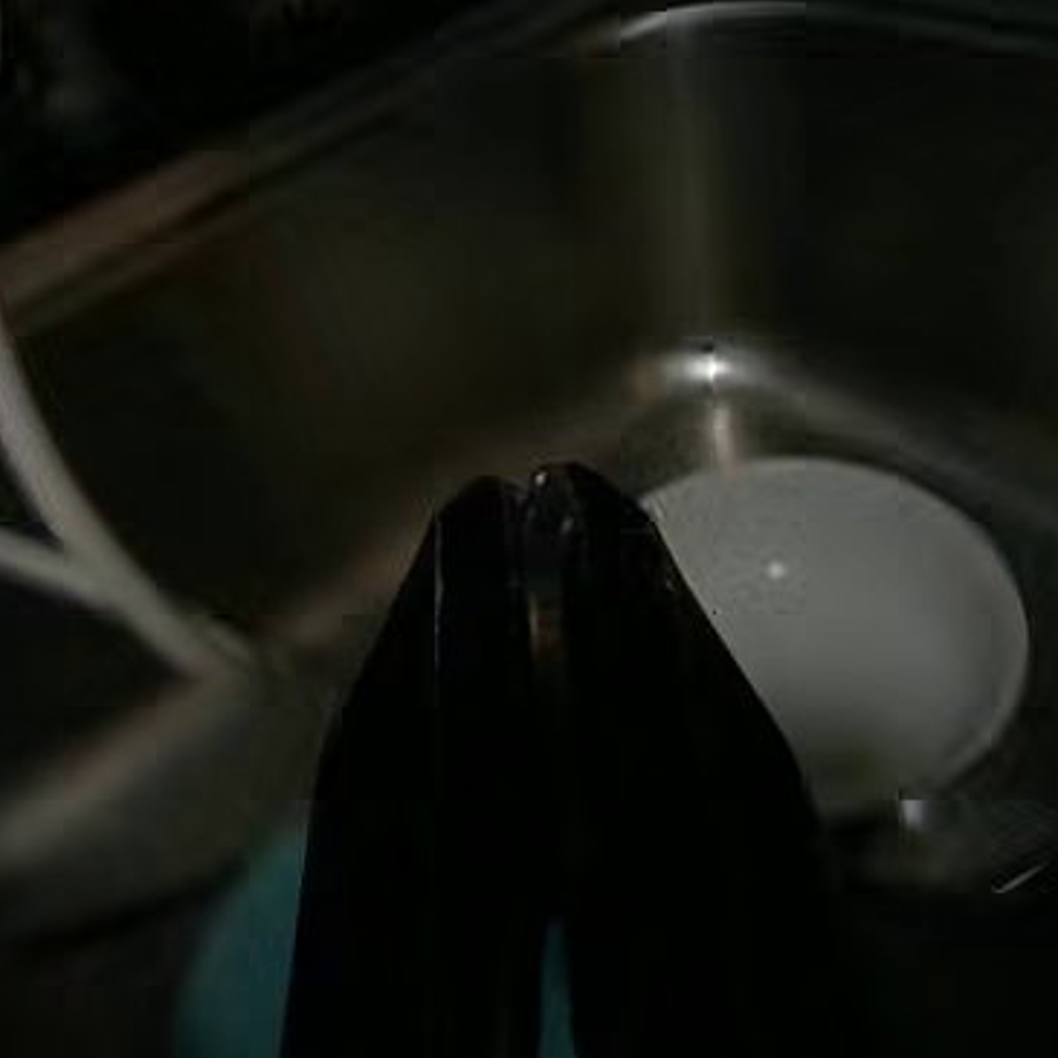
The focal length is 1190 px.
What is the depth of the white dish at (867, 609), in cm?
42.6
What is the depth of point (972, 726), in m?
0.39
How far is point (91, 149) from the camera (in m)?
0.42
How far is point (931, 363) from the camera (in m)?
0.48
